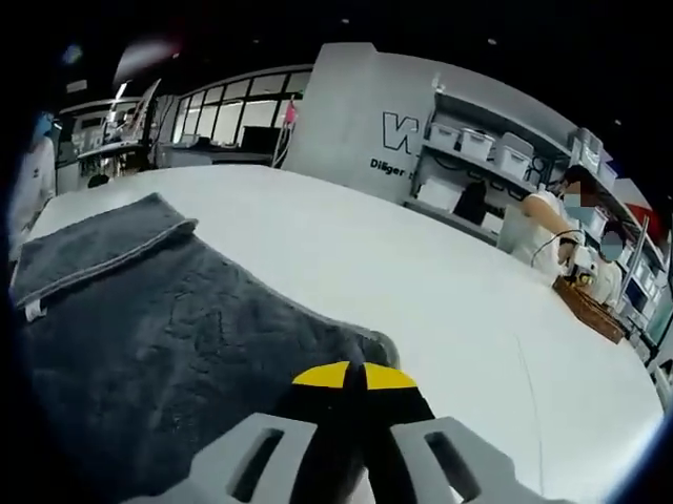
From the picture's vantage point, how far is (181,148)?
2.00 meters

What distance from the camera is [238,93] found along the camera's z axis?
3.24 m

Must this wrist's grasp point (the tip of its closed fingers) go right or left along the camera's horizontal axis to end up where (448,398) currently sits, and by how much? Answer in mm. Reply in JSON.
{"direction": "right", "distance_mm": 66}

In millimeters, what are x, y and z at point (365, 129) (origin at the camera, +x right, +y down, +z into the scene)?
(218, -1630, 2369)

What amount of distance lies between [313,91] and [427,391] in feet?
10.34

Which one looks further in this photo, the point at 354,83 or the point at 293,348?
the point at 354,83

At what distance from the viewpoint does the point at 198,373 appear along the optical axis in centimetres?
10.0

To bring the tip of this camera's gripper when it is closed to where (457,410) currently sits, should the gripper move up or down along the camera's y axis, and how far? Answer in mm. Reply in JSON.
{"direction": "down", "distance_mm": 55}

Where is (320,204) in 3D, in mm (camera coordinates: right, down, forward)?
(-71, -151, 558)

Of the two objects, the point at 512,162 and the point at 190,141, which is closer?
the point at 512,162

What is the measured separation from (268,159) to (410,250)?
110.45 inches

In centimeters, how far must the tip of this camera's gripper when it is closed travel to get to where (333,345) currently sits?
3.6

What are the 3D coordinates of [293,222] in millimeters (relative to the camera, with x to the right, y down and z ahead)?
(-97, -73, 388)

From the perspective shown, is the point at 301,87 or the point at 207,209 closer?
the point at 207,209

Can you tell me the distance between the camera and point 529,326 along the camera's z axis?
0.26m

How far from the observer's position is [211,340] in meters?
0.12

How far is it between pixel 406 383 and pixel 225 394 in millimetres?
99

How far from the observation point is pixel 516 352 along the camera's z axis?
0.649ft

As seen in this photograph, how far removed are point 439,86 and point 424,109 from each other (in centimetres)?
63.2

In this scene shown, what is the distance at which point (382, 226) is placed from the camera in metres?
0.52

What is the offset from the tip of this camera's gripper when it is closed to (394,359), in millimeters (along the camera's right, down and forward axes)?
(25, 20, 30)

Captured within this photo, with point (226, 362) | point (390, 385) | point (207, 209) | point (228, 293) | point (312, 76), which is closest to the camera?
point (390, 385)

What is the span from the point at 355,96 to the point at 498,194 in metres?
2.06

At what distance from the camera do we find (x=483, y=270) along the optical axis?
44.8 cm

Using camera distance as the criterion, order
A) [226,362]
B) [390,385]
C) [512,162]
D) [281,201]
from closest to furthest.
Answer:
[390,385], [226,362], [281,201], [512,162]

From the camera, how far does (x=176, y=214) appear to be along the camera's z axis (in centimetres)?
26.7

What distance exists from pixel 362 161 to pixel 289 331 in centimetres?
266.6
